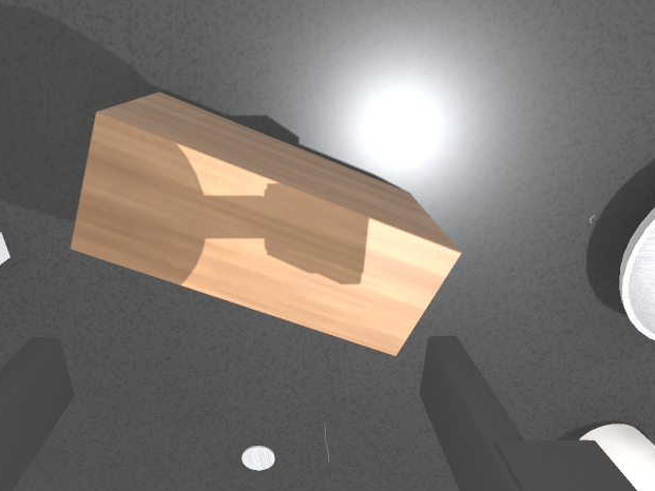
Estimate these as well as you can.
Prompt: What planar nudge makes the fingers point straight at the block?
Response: 0.1 cm to the right and 2.3 cm up.

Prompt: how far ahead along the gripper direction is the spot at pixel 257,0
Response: Approximately 11.9 cm.

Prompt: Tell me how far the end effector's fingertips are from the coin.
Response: Approximately 22.3 cm.

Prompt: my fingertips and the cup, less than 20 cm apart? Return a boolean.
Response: False

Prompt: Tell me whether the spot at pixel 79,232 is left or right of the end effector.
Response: Left.

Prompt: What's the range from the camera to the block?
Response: Approximately 14.8 cm.

